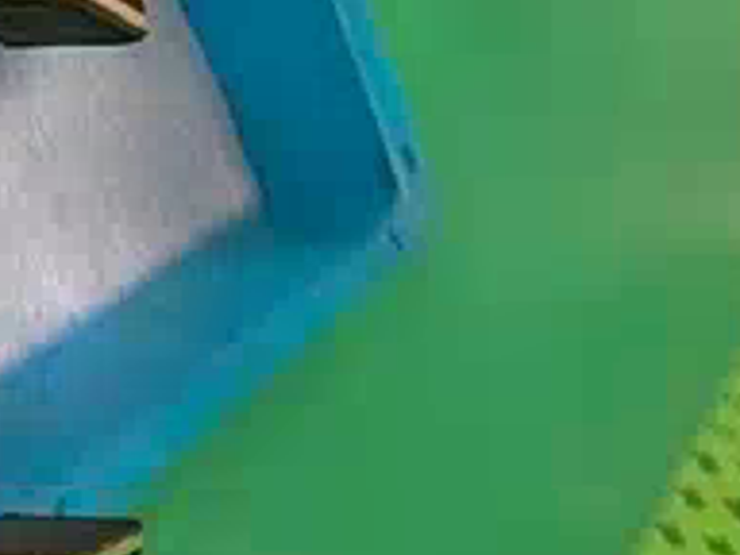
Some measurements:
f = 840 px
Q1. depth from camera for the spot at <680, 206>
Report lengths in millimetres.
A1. About 798 millimetres.

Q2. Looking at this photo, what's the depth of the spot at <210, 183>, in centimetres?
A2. 42 centimetres, roughly.

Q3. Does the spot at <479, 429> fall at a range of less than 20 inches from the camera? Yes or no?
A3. No

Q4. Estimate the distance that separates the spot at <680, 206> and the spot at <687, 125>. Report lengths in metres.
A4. The distance is about 0.08 metres.

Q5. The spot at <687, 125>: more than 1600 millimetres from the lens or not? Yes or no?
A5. No

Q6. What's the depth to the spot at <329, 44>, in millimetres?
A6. The camera is 354 millimetres from the spot at <329, 44>.

